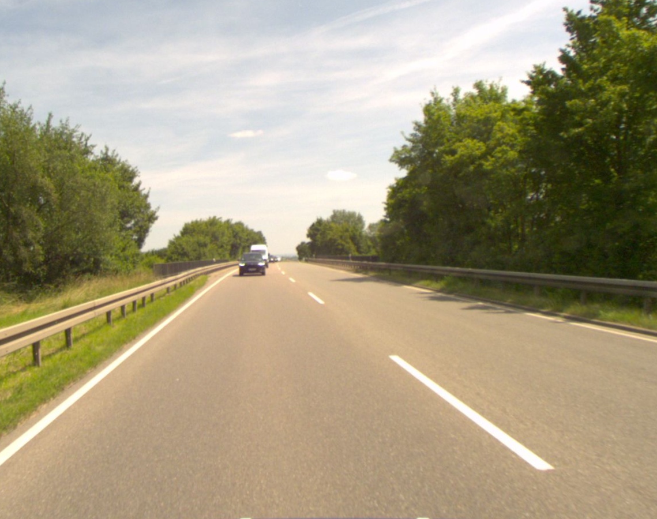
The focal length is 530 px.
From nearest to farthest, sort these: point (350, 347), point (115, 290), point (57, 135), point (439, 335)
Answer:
point (350, 347)
point (439, 335)
point (115, 290)
point (57, 135)

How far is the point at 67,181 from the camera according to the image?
19.7 m

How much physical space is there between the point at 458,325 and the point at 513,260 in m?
11.6

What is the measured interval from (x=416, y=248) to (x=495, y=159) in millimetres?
9972

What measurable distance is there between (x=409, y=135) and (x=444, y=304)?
609 inches

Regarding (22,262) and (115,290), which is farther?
(22,262)

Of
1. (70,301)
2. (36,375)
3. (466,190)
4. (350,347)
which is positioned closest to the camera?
(36,375)

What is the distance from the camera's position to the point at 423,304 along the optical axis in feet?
52.5

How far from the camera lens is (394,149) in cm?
2802

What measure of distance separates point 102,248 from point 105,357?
18291 mm

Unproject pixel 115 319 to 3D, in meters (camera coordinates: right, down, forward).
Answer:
(-5.53, 1.56, 12.78)

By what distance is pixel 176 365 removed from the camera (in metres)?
7.64

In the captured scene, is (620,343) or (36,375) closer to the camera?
(36,375)

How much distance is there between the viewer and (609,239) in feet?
57.9

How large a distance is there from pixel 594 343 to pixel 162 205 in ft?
98.8

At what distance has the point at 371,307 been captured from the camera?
50.4ft

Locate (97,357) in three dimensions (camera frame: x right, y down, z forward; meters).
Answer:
(-3.69, 1.56, 7.83)

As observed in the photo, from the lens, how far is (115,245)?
25127 mm

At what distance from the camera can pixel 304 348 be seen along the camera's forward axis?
9.04 metres

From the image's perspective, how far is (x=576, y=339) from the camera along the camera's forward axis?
981cm

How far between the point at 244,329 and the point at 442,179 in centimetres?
1990

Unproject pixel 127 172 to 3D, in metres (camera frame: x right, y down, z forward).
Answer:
(-12.87, -5.52, 31.46)

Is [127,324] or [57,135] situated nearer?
[127,324]
